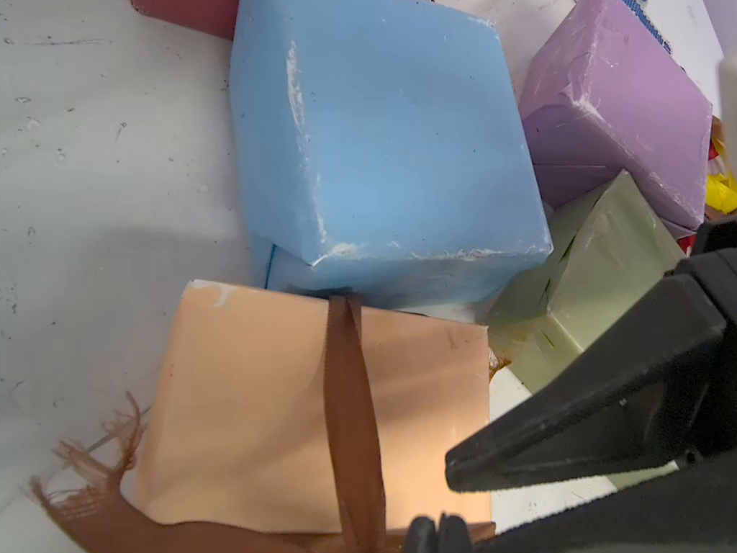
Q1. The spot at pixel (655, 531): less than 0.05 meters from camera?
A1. no

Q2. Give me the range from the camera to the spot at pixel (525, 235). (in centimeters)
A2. Its depth is about 22.9 centimeters.

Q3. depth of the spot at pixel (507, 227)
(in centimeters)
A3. It's 22.5 centimeters away.

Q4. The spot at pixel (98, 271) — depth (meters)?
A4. That's 0.227 meters.

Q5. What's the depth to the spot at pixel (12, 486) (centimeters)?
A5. Approximately 19.8 centimeters.

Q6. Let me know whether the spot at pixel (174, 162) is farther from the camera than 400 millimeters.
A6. no

